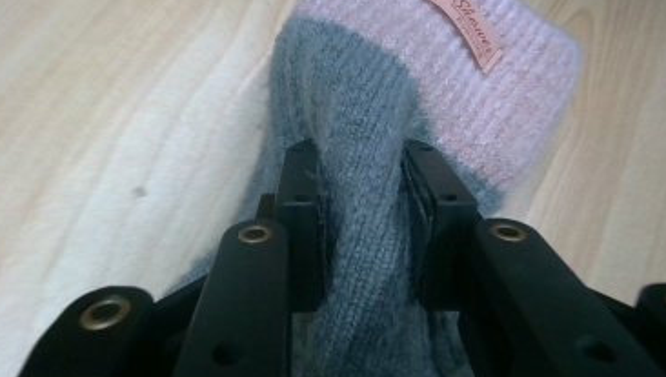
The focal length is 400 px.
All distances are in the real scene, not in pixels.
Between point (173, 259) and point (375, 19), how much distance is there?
0.10 meters

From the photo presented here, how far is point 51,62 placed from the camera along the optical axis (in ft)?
0.48

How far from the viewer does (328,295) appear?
83 mm

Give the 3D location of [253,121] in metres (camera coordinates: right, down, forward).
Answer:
(-0.030, -0.025, 0.147)

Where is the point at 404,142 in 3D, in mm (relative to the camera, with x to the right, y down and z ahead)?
(18, -11, 99)

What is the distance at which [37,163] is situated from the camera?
136 millimetres

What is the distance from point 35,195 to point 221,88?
0.07m

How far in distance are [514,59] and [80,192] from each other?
0.14 m

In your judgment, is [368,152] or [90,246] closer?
[368,152]

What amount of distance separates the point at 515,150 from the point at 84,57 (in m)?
0.16

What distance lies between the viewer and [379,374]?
83 mm

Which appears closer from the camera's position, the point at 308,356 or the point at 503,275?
the point at 503,275

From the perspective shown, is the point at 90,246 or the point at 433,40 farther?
the point at 90,246

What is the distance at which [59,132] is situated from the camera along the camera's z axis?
5.52 inches

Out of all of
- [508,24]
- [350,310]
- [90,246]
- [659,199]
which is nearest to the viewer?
[350,310]

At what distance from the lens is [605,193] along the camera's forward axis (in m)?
0.15

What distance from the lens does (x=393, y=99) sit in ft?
0.29

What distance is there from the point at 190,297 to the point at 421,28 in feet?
0.27

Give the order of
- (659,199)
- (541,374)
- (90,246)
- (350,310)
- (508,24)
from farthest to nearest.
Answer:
(659,199)
(90,246)
(508,24)
(350,310)
(541,374)

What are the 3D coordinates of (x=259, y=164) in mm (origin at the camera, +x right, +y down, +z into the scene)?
(-27, -9, 143)

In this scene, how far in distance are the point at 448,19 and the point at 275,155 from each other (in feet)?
0.21

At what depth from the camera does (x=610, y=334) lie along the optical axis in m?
0.05

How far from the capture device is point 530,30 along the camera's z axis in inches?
4.10
